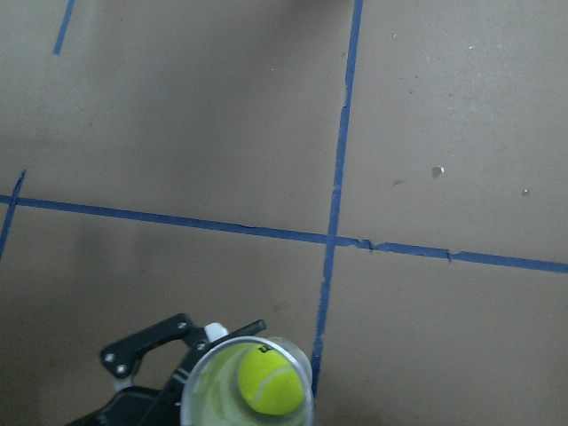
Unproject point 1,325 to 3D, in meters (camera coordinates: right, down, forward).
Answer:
(-0.332, 0.133, 0.478)

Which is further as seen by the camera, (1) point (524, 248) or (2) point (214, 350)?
(1) point (524, 248)

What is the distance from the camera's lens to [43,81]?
1.790ft

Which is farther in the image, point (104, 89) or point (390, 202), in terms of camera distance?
point (104, 89)

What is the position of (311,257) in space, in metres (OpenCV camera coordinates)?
(0.030, 0.051, 0.455)

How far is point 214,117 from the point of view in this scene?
506mm

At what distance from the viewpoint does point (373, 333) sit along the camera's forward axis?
1.414 ft

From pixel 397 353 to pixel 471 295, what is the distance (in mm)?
98

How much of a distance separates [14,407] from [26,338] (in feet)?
0.246

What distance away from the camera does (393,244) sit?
448 mm

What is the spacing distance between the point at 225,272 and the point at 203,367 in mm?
200

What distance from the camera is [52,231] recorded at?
0.497m

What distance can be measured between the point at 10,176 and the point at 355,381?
0.485 m

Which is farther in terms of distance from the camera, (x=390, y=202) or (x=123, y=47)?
(x=123, y=47)

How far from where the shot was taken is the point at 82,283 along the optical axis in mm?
479

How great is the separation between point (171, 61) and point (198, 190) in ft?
0.588

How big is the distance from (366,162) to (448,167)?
0.295 feet

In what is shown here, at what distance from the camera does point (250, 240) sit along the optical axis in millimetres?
467

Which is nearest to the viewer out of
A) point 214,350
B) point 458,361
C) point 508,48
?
point 214,350

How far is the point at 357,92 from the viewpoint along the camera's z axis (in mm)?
492

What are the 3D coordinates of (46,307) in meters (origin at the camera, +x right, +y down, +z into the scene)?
(-0.278, 0.112, 0.477)

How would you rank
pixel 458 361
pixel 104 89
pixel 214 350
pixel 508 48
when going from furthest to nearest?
1. pixel 104 89
2. pixel 508 48
3. pixel 458 361
4. pixel 214 350

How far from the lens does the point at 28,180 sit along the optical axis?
1.692 ft
